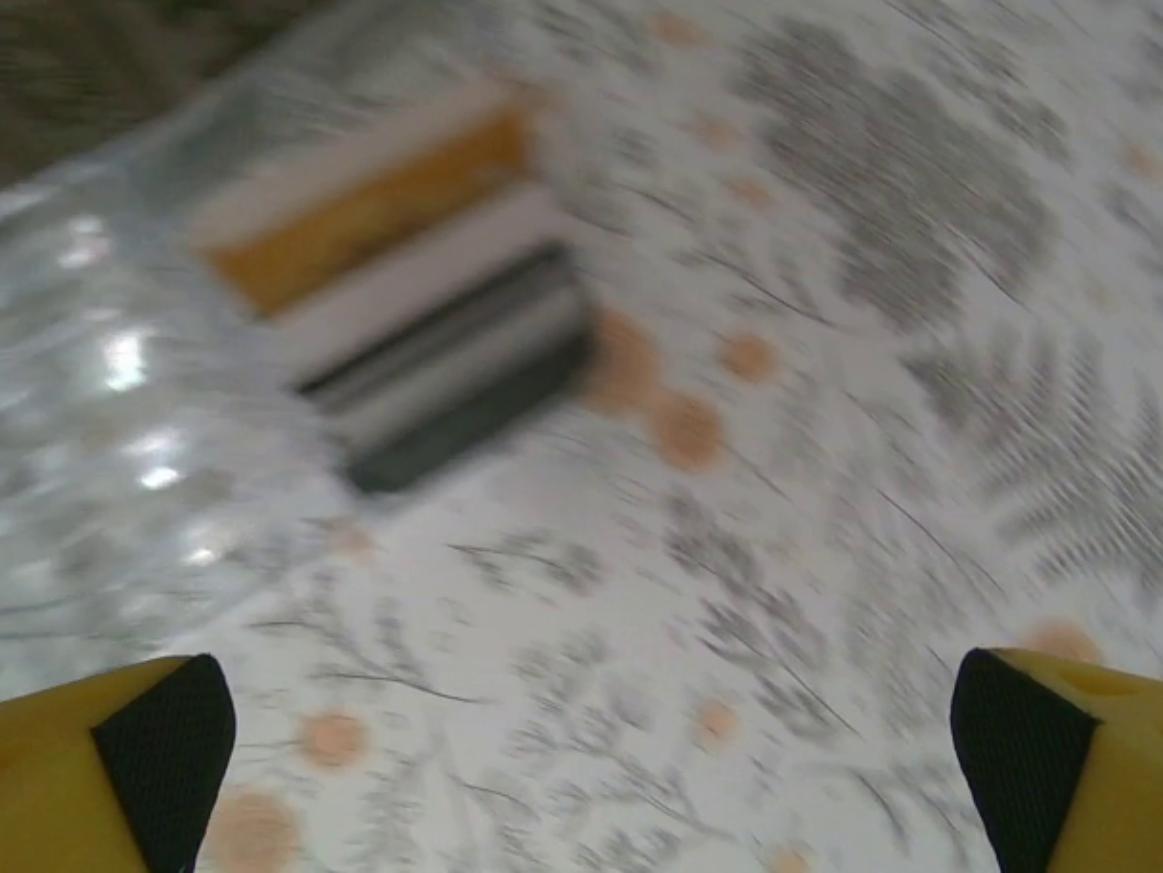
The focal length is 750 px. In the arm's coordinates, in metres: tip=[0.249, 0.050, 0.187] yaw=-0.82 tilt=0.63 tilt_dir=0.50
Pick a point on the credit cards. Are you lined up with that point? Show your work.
Credit cards: pixel (408, 320)
Where the gripper would land if lowered straight down: (502, 589)
Offset right in the picture ≈ -0.030 m
Offset up in the picture ≈ 0.077 m
Picture right, in the arm's axes = (cos(yaw), sin(yaw)) = (cos(-0.82), sin(-0.82)) = (0.682, -0.731)
Picture up, in the arm's axes = (-sin(yaw), cos(yaw)) = (0.731, 0.682)
Move = offset right * picture right + offset up * picture up = -0.030 * (0.682, -0.731) + 0.077 * (0.731, 0.682) = (0.036, 0.074) m
Target = tip + move = (0.249, 0.050) + (0.036, 0.074) = (0.285, 0.124) m
Distance to move = sqrt(0.036^2 + 0.074^2) = 0.082 m
Lined up (within 0.02 m)? 0.082 >= 0.02, so no
